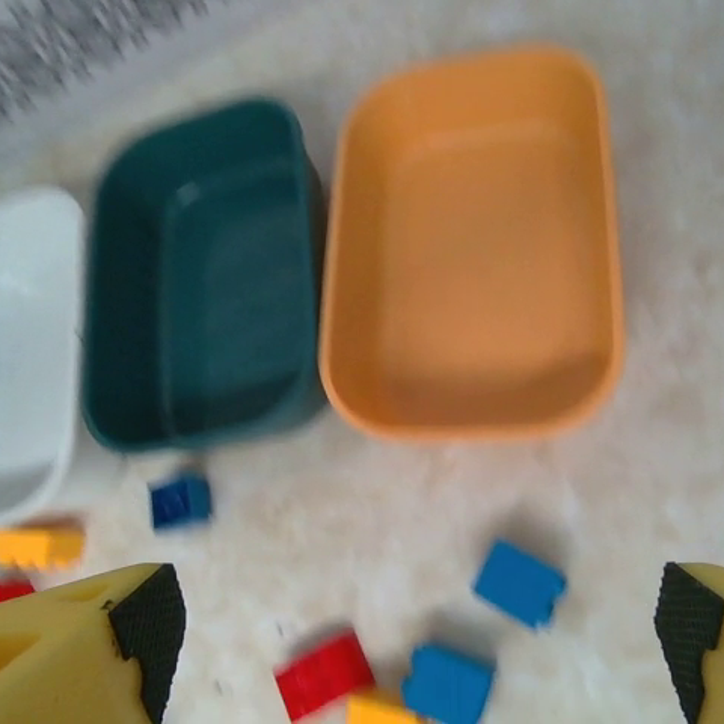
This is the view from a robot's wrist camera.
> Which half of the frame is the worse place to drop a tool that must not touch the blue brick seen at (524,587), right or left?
right
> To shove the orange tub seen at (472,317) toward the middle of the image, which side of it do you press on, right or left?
right
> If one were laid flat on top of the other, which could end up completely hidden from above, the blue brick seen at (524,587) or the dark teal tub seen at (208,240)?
the blue brick
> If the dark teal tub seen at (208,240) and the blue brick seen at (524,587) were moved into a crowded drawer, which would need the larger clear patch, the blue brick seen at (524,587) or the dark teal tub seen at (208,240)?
the dark teal tub
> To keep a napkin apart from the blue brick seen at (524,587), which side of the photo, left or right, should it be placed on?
left
